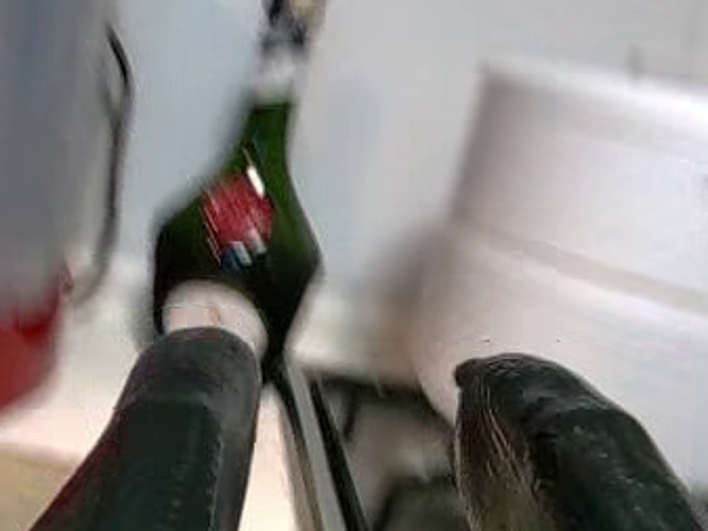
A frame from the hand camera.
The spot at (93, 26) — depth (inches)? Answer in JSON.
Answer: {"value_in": 15.9}
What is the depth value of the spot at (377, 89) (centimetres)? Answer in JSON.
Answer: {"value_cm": 58.2}
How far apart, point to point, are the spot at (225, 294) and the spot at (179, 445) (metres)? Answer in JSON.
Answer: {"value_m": 0.413}
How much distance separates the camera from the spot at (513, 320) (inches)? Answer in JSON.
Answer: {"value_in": 15.6}
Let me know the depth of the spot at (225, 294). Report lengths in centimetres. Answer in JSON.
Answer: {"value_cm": 47.8}
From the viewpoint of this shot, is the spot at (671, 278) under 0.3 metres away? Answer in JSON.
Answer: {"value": false}
